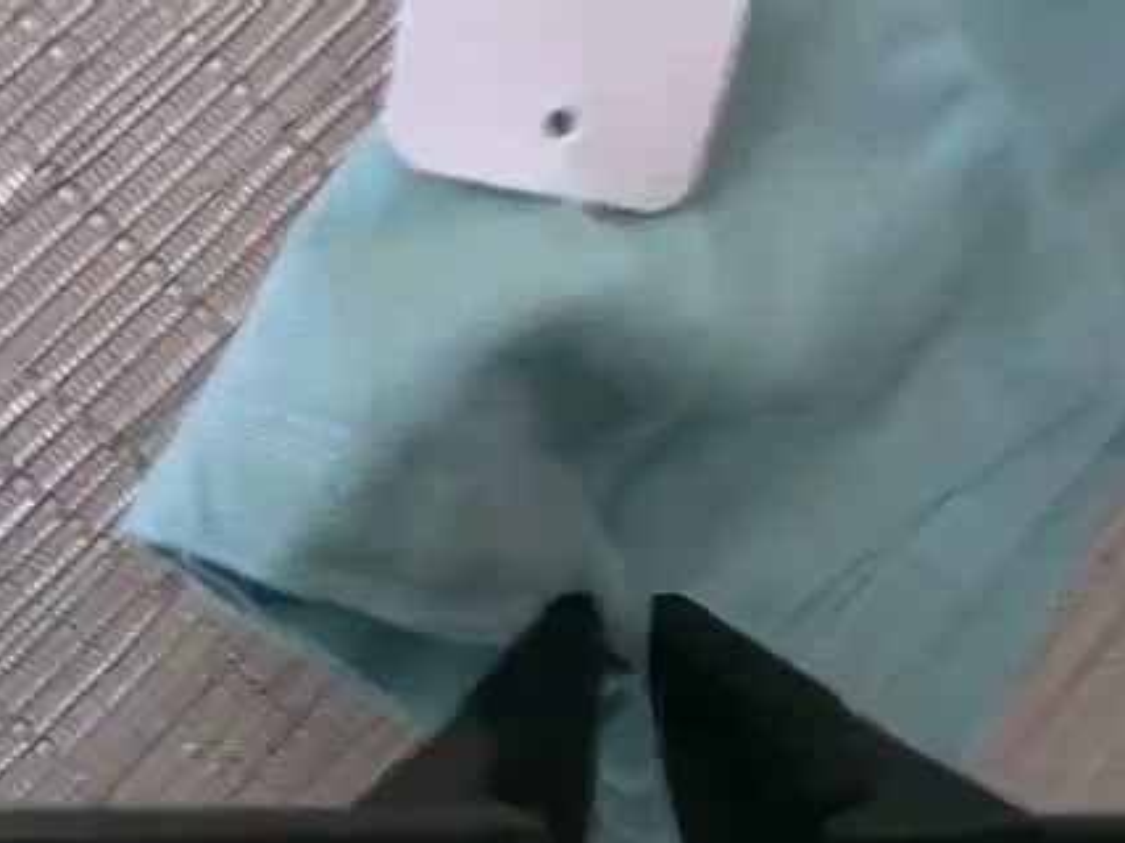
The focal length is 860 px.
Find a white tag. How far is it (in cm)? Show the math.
Location: (554, 93)
Opposite edges: (388, 105), (717, 105)
Size in the image = 717 - 388 = 329 px
Actual size: about 3.7 cm
Depth = focal length * actual size / size in the image = 860 * 3.7 / 329 = 9.7 cm
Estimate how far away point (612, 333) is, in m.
0.096
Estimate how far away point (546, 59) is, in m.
0.094
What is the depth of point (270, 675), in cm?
12.4
